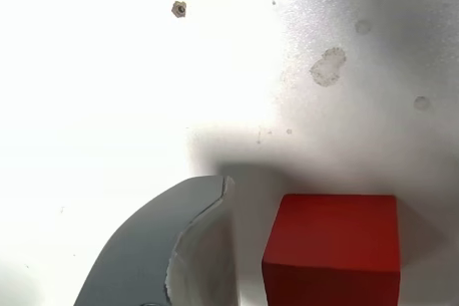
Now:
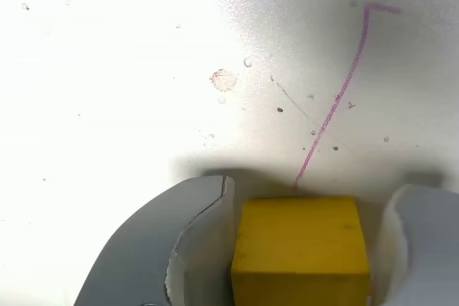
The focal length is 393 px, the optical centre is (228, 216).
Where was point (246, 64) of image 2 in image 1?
out of view
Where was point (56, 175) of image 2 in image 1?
out of view
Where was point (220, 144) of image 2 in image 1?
out of view
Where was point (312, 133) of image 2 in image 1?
out of view
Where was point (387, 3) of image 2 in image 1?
out of view
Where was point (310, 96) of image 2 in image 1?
out of view
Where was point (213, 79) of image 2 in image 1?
out of view
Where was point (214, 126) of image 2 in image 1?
out of view
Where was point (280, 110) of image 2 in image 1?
out of view
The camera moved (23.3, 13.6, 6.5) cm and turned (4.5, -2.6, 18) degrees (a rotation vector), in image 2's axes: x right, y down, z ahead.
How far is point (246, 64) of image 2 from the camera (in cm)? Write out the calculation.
Match in image 1: out of view, so can't triangulate
Depth by eye ≈ 11.9 cm
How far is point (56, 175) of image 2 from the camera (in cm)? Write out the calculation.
Match in image 1: out of view, so can't triangulate
Depth by eye ≈ 15.3 cm
